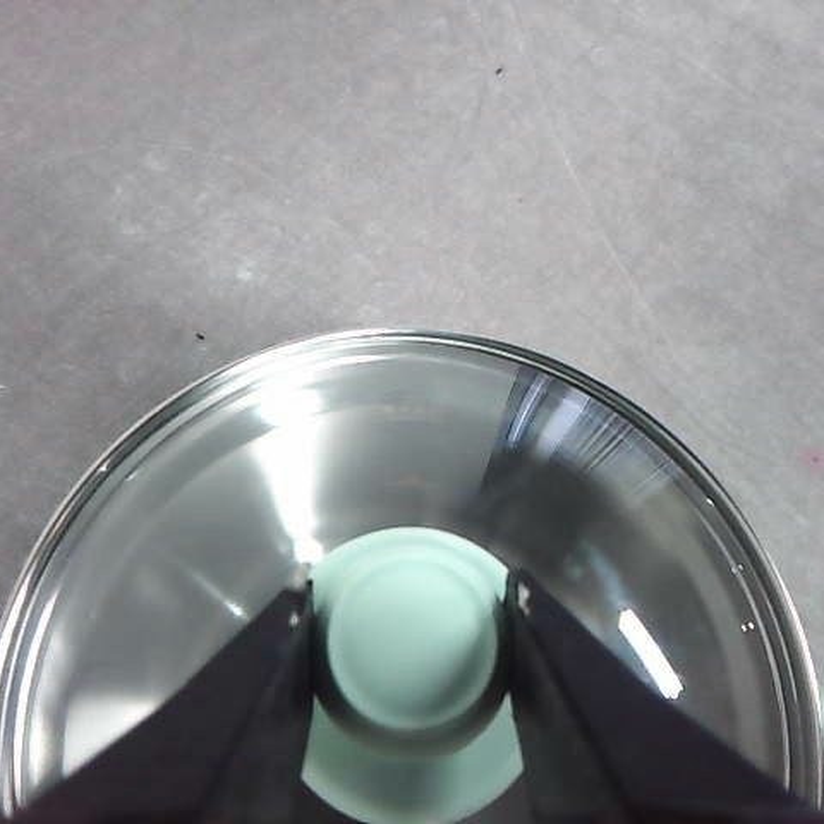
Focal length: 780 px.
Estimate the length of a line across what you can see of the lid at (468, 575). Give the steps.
Actual span ≈ 15.3 cm
Edges: (21, 575), (775, 575)
Span in the image = 775 - 21 = 754 px
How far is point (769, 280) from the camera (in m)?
0.372
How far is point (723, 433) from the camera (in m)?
0.336
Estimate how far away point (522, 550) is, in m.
0.179
